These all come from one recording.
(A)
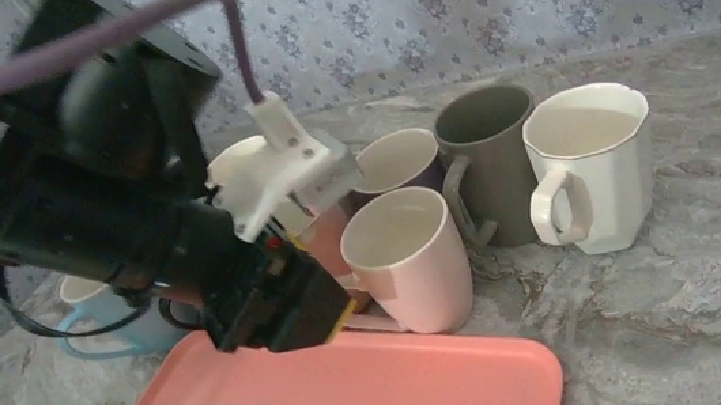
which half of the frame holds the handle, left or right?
right
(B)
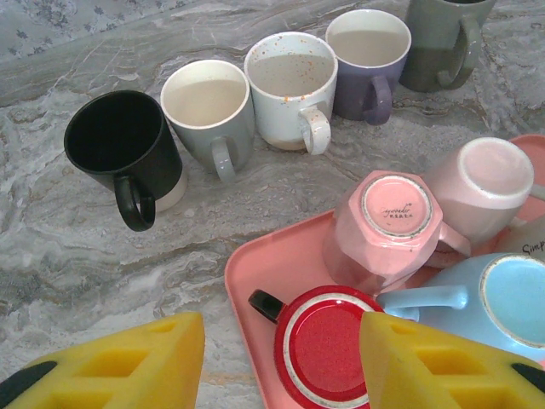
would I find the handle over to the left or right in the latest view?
left
